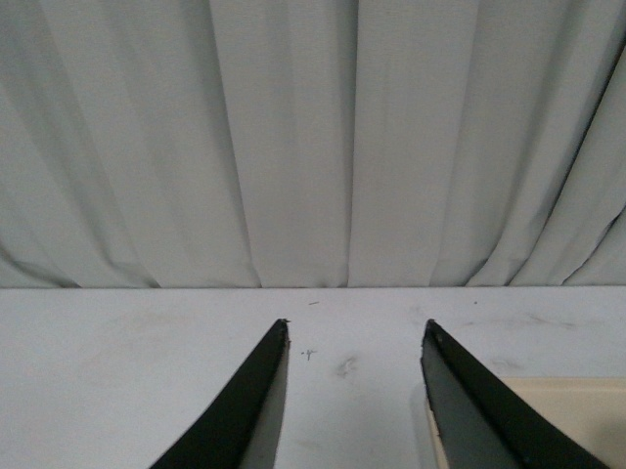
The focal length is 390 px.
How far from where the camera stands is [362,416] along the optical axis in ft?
1.26

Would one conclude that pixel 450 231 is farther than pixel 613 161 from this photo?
Yes

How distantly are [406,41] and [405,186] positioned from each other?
0.14 meters

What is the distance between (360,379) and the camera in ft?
1.38

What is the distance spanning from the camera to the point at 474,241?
0.47 meters

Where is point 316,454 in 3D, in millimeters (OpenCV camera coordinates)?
(4, 197, 356)

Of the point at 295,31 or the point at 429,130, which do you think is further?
the point at 429,130

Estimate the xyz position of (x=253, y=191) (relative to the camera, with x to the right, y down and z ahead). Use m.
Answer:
(-0.062, -0.052, 0.411)

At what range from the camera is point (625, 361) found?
422 millimetres

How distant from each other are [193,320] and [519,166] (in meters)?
0.42

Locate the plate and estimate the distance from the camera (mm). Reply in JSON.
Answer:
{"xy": [577, 411], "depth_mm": 375}

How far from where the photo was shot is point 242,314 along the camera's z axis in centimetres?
50.9

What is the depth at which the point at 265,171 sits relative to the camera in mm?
395

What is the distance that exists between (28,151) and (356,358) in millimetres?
406

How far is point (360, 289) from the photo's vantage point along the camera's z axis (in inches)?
21.11

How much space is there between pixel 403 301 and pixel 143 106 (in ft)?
1.24

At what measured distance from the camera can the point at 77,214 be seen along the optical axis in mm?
442

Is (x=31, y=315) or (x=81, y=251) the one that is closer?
(x=81, y=251)
